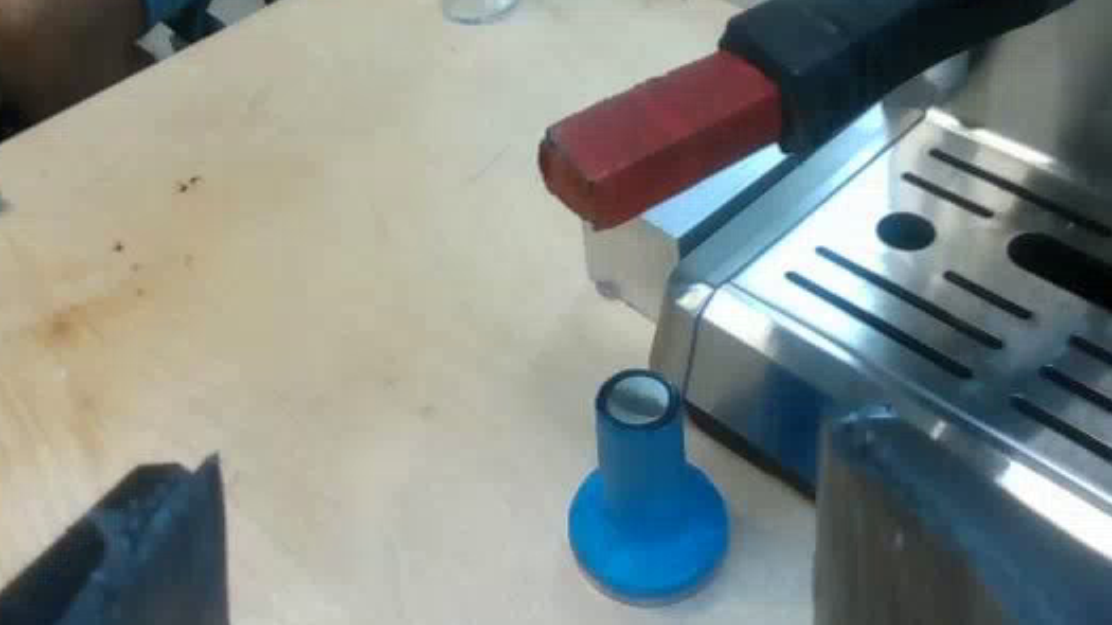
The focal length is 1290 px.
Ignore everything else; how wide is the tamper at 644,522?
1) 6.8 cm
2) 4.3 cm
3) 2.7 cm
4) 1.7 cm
2
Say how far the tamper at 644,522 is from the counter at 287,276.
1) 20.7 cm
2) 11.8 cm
1
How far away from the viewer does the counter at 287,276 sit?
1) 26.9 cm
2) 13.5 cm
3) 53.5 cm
3
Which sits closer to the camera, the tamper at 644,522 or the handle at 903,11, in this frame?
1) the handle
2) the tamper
1
